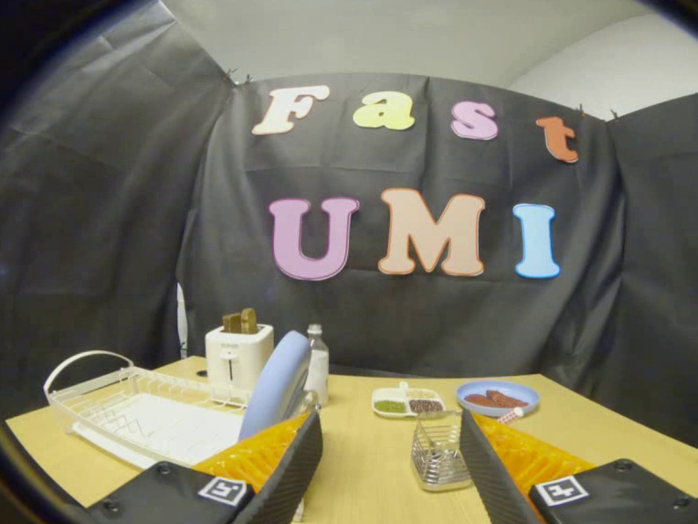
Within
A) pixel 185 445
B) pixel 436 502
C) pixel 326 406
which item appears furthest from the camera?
pixel 326 406

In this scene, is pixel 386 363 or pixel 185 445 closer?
pixel 185 445

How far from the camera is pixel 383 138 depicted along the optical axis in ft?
3.429

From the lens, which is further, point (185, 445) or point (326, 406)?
point (326, 406)

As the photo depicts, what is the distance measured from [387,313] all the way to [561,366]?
2.258 feet

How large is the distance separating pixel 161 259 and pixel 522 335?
1.302 meters

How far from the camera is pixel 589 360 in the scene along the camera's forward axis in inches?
30.92

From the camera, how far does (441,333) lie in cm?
95.6

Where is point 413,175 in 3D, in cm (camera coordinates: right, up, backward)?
(21.6, 36.0, -101.1)

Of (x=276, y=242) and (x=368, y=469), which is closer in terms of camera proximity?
(x=368, y=469)

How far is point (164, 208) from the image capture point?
917 millimetres

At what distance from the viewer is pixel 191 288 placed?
100.5 cm

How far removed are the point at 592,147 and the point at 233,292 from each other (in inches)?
64.95

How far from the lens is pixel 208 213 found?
1.017 metres

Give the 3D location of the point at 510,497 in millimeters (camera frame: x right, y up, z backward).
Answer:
(43, -76, -49)

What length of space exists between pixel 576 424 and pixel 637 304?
0.733 meters

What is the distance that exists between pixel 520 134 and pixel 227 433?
1.443m

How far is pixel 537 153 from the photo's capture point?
3.216ft

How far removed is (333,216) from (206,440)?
2.781 ft

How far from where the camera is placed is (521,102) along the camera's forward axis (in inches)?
40.22

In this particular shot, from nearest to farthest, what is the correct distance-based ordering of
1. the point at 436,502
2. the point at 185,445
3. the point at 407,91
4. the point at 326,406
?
the point at 436,502 → the point at 185,445 → the point at 326,406 → the point at 407,91

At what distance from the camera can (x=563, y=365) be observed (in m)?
0.815

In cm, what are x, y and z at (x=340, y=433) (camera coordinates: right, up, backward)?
(-2.9, -35.1, -46.1)
